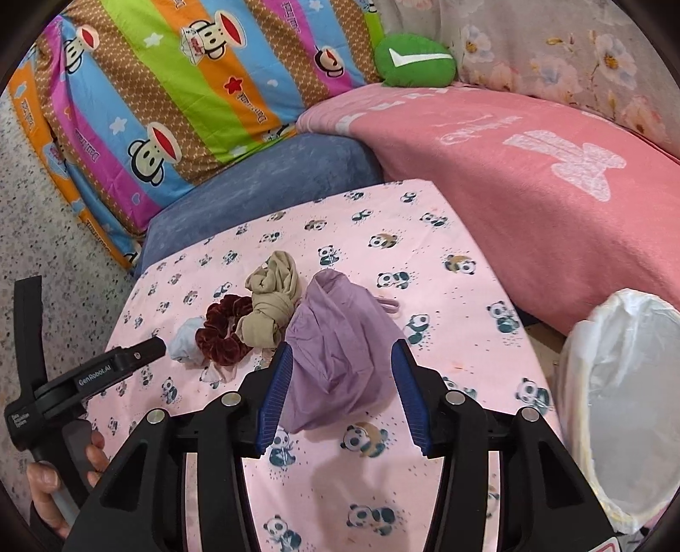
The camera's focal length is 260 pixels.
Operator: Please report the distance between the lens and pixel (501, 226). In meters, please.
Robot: 0.364 m
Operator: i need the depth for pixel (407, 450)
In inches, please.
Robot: 6.3 in
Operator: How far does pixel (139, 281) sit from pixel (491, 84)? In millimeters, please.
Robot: 1339 mm
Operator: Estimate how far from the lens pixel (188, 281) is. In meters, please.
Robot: 0.395 m
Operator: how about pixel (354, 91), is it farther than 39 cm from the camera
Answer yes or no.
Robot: Yes
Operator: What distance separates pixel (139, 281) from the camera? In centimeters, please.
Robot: 48.5 cm
